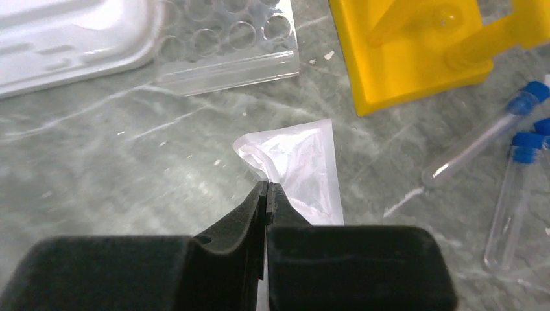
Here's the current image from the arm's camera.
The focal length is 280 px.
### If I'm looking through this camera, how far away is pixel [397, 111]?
17.4 centimetres

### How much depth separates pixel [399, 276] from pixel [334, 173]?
14.0 centimetres

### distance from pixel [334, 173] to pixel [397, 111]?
5.5 centimetres

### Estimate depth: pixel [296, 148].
16.8 centimetres

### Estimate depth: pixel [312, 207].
17.1 centimetres

